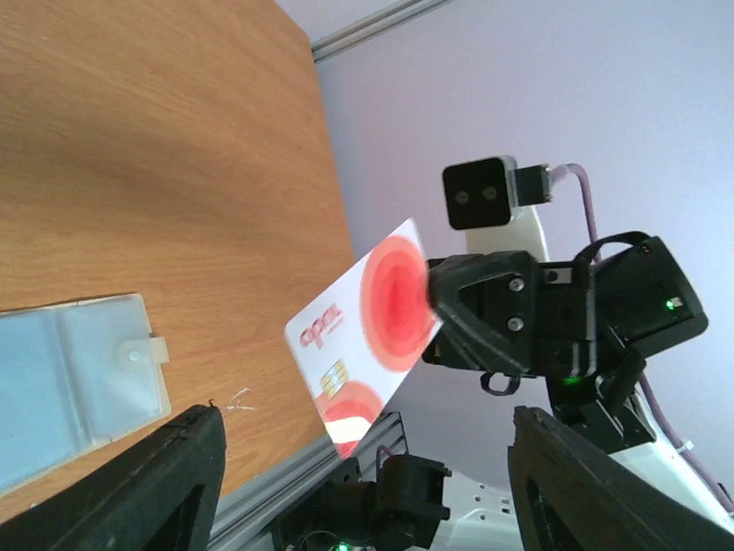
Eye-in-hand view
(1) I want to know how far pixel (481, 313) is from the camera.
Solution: 244 millimetres
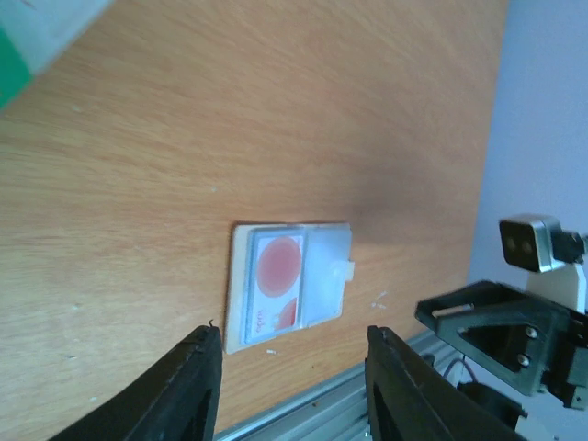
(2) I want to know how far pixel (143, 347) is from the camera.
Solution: 238 millimetres
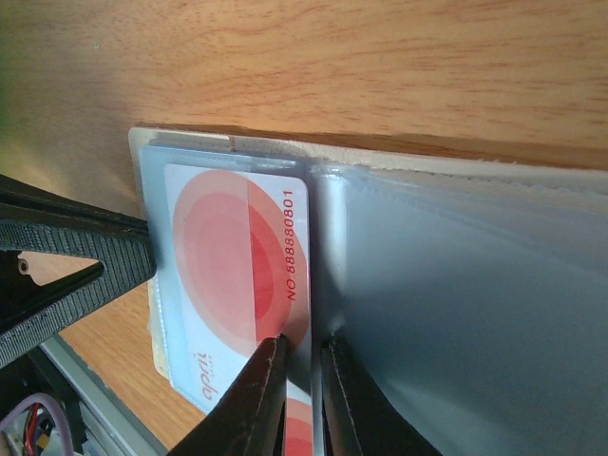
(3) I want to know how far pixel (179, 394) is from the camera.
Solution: 173 millimetres
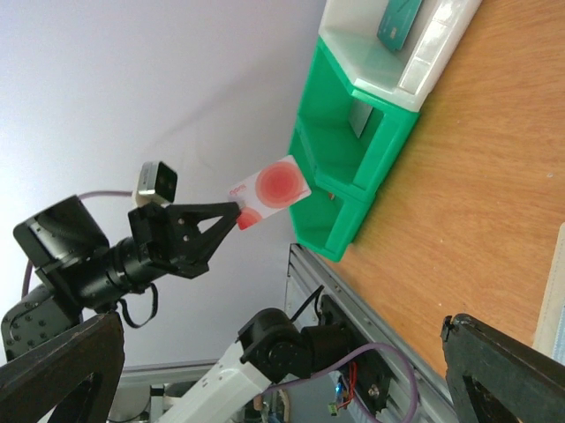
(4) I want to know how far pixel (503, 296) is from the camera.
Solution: 264 millimetres
